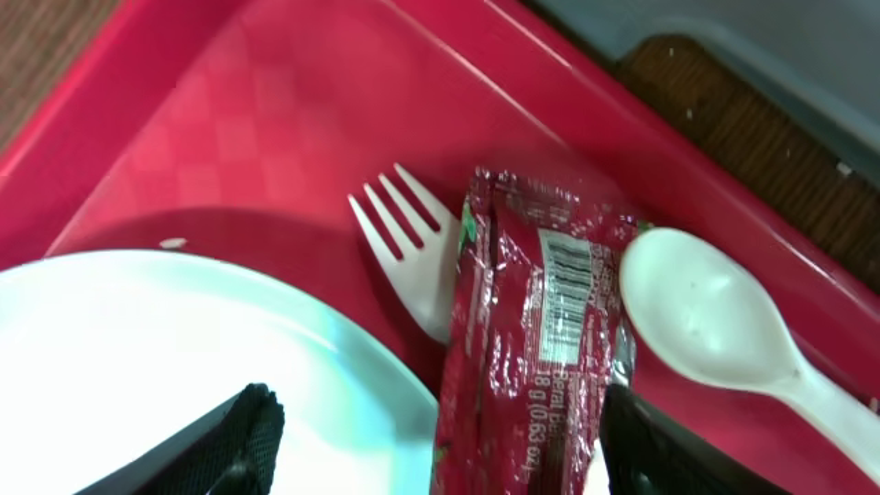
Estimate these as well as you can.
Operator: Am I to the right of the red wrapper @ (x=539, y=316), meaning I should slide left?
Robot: No.
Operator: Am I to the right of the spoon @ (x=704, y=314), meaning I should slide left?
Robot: No.
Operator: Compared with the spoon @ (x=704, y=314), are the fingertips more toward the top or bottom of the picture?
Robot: The fingertips are nearer the bottom of the picture than the spoon @ (x=704, y=314).
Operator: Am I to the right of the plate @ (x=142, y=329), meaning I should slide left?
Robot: Yes.
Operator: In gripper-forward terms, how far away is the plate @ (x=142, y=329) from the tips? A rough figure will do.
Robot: Roughly 2 centimeters.
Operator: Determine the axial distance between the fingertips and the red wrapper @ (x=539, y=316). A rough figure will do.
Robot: Roughly 1 centimeter.
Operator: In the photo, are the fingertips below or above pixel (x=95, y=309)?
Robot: The fingertips appear below pixel (x=95, y=309) in the photo.
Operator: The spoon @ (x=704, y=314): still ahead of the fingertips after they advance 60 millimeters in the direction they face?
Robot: No.
